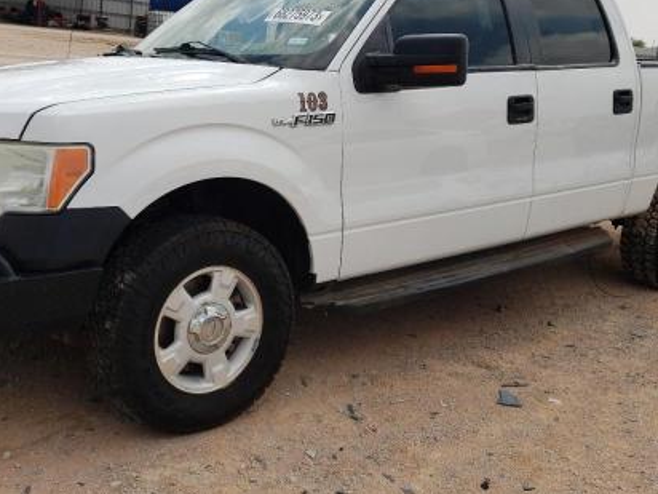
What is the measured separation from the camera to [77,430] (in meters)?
3.20

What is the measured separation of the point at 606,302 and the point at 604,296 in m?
0.14

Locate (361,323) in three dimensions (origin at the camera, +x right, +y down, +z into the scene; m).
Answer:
(0.17, 0.41, 4.59)

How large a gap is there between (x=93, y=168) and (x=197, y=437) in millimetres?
1119

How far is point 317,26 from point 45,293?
1.63 metres

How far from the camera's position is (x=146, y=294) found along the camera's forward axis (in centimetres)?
288

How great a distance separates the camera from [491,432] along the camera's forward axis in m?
3.46

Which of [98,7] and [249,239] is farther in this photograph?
[98,7]

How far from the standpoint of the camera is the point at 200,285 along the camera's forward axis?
10.3 feet

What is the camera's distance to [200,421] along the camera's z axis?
3173 mm

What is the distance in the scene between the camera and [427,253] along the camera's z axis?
3.90m

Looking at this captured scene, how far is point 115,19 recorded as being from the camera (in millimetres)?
42487

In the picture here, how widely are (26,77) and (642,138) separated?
349cm

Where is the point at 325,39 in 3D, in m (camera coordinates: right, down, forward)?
(-0.02, -0.85, 3.47)

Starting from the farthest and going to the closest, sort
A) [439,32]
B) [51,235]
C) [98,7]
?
[98,7], [439,32], [51,235]

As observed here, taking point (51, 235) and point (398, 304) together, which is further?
point (398, 304)

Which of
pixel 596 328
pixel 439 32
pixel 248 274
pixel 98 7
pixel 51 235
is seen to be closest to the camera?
pixel 51 235

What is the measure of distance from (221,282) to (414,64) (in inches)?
43.9

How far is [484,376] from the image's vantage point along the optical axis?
403cm

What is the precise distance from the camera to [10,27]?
31.3 meters

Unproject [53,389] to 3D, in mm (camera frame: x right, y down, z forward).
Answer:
(-1154, 596, 3523)

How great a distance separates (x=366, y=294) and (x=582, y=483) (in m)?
1.10

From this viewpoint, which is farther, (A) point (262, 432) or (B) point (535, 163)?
(B) point (535, 163)
